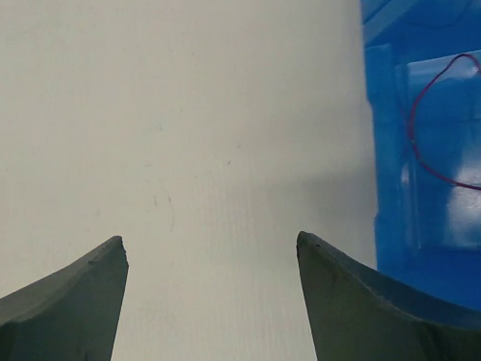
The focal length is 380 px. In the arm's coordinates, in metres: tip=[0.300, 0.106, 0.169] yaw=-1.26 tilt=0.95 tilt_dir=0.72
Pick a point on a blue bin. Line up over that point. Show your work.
Blue bin: at (450, 240)
Going straight down, the gripper lands at: (316, 211)
Gap right in the picture ≈ 0.088 m
Gap up in the picture ≈ -0.016 m
Picture right, in the arm's axes = (cos(yaw), sin(yaw)) = (cos(-1.26), sin(-1.26)) = (0.306, -0.952)
Picture up, in the arm's axes = (-sin(yaw), cos(yaw)) = (0.952, 0.306)
Move = gap right * picture right + gap up * picture up = 0.088 * (0.306, -0.952) + (-0.016) * (0.952, 0.306) = (0.012, -0.089) m
Target = tip + move = (0.300, 0.106) + (0.012, -0.089) = (0.312, 0.017) m
Length of the move = sqrt(0.012^2 + (-0.089)^2) = 0.090 m
Lined up already (within 0.02 m)? 0.090 >= 0.02, so no
